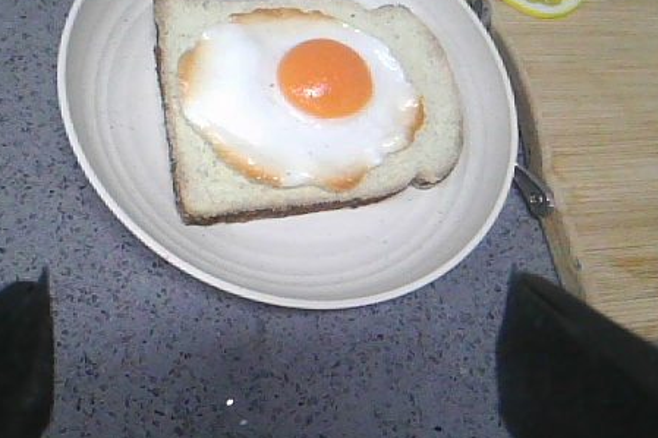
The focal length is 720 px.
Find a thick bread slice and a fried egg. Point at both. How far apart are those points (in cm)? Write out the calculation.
Thick bread slice: pixel (211, 192), depth ≈ 28.5 cm
Fried egg: pixel (296, 94), depth ≈ 30.4 cm
Difference across the image ≈ 5.3 cm
Depth difference = 30.4 − 28.5 = 1.9 cm
Distance = √(difference across the image² + depth difference²) = √(5.3² + 1.9²) = 5.6 cm
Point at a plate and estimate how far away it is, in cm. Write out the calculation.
Location: (346, 258)
Opposite edges: (77, 0), (499, 211)
Size in pixels = √((499 − 77)² + (211 − 0)²) = 472 px
Actual size ≈ 19.6 cm
Depth = focal length × actual size ÷ size in pixels = 720 × 19.6 ÷ 472 = 29.9 cm
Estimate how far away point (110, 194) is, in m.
0.267
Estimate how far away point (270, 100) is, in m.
0.300
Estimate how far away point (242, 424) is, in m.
0.264
